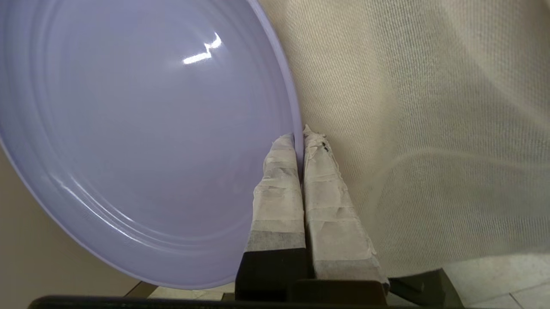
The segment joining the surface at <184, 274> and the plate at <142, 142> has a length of 8.9 centimetres.
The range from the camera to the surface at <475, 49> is 8.3 centimetres.
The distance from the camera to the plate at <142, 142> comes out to 17.6 centimetres.
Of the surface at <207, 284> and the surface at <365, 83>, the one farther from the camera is the surface at <207, 284>.
